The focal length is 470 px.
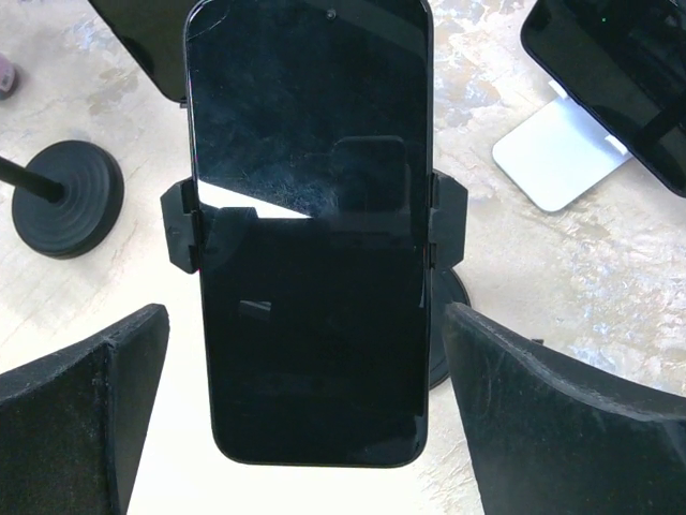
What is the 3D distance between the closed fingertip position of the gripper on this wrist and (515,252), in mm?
235

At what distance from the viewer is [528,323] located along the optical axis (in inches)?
12.97

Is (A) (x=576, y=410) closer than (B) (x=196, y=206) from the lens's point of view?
Yes

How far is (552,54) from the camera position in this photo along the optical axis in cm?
30.4

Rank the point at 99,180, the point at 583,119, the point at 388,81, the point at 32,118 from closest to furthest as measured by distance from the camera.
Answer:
the point at 388,81
the point at 583,119
the point at 99,180
the point at 32,118

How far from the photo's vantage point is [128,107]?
0.429 meters

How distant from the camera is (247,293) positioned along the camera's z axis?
139 mm

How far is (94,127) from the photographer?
432 mm

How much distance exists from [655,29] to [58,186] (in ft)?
1.451

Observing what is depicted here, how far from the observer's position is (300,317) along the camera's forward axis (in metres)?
0.139

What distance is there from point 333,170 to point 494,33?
31.5 centimetres

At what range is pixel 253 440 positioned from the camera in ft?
0.485

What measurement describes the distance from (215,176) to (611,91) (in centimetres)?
25.9

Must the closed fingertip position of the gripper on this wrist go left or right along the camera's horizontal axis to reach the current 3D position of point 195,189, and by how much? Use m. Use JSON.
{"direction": "left", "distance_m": 0.032}

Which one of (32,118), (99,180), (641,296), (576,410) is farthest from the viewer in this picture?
(32,118)

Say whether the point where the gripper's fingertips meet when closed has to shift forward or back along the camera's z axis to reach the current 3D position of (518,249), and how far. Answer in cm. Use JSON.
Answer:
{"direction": "forward", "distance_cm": 19.2}

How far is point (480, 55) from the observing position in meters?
0.378

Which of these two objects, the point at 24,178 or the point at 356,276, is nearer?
the point at 356,276

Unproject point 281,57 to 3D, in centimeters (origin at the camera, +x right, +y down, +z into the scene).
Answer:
(-1.8, -5.6, 13.1)

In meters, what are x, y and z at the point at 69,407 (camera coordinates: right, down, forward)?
(-0.052, 0.028, 0.084)

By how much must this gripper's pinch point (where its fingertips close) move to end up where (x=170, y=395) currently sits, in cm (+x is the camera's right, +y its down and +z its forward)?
(-12.6, 9.3, 21.4)

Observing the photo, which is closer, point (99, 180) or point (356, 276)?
point (356, 276)

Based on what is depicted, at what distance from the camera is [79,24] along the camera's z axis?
46.3cm

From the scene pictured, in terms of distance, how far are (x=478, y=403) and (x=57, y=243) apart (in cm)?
40.0

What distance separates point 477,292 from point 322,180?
23.5 centimetres

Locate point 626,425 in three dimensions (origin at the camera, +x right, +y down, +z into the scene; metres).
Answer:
(0.039, 0.023, 0.066)

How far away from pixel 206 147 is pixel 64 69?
432 millimetres
